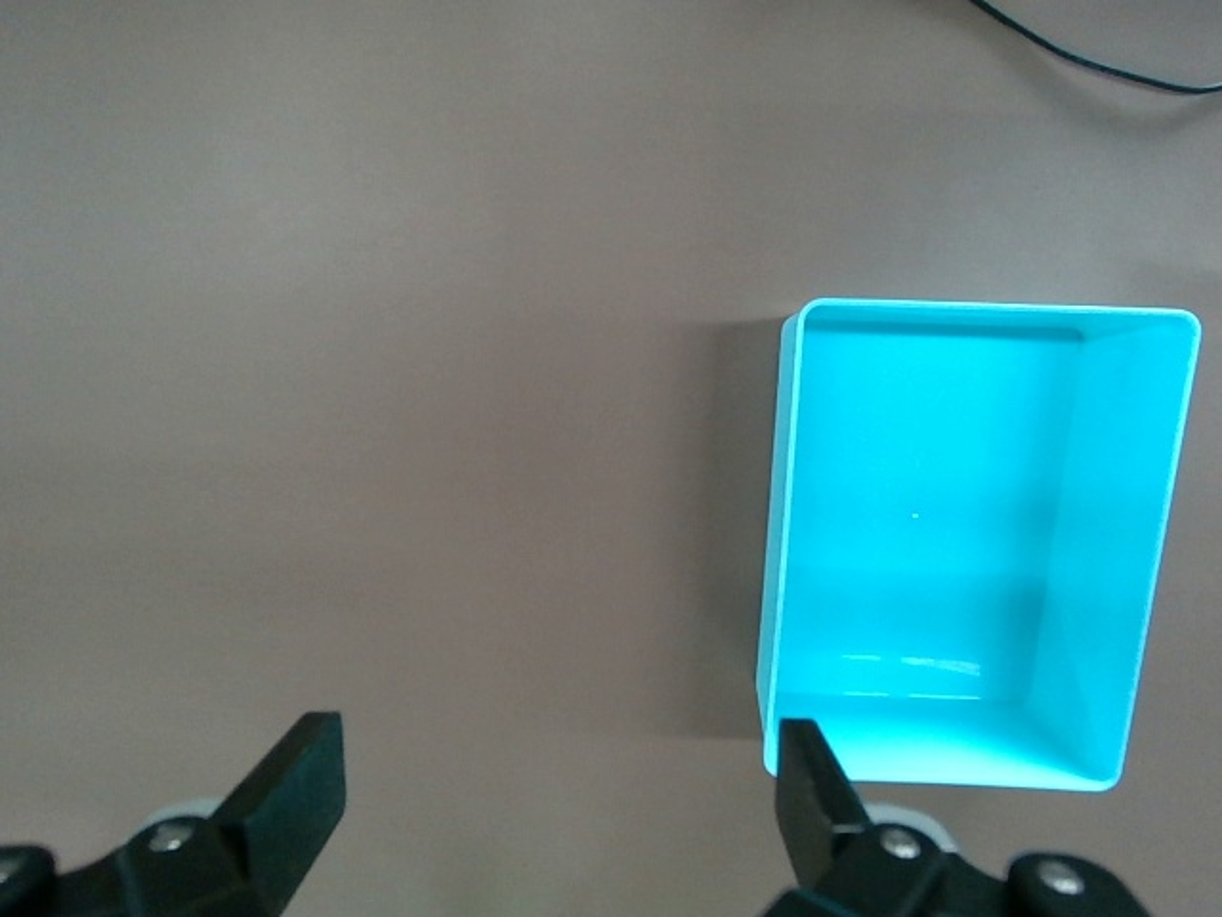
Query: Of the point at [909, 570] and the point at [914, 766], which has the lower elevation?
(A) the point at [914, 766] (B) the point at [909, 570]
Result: (B) the point at [909, 570]
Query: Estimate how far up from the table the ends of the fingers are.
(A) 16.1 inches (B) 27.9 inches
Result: (A) 16.1 inches
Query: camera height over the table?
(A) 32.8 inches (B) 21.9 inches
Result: (B) 21.9 inches
